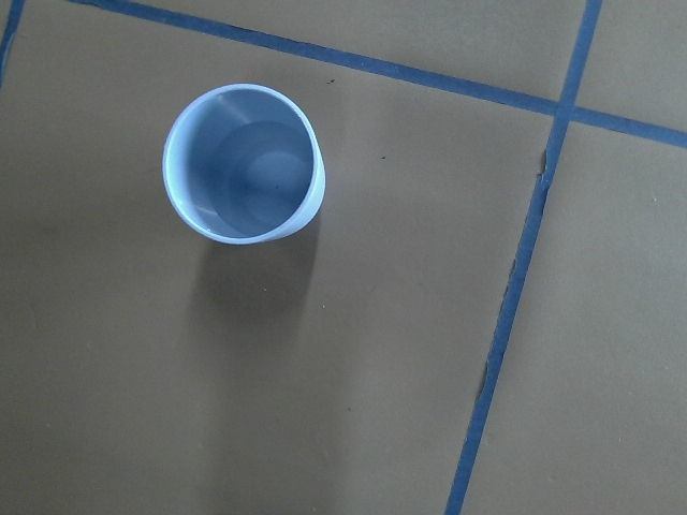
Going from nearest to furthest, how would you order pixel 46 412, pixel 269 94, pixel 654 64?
pixel 269 94 → pixel 654 64 → pixel 46 412

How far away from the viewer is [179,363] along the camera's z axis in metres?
0.352

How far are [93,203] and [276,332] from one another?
0.529 feet

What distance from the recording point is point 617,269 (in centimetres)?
33.2

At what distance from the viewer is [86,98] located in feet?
1.174

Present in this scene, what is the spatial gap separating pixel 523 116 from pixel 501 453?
22.9cm

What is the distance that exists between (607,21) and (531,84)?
6.4cm

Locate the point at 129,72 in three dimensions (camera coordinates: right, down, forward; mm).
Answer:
(-155, -132, 356)

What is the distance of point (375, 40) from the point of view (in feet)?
1.127

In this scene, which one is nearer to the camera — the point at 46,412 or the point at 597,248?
the point at 597,248

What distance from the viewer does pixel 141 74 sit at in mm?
355

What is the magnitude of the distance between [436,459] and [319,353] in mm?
108

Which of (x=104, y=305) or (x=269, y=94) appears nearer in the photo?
(x=269, y=94)

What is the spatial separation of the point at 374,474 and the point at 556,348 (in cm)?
15.2

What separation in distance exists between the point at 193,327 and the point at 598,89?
322mm

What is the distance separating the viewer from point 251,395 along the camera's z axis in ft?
1.144

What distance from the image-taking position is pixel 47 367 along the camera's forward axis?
359 mm

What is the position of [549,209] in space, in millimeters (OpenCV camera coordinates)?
(138, -31, 335)

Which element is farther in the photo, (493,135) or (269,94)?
(493,135)

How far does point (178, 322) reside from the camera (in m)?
0.352

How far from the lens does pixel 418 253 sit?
0.341 m

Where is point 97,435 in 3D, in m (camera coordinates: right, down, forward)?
(-0.178, 0.129, 0.356)

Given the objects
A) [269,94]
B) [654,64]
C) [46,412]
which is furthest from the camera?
[46,412]
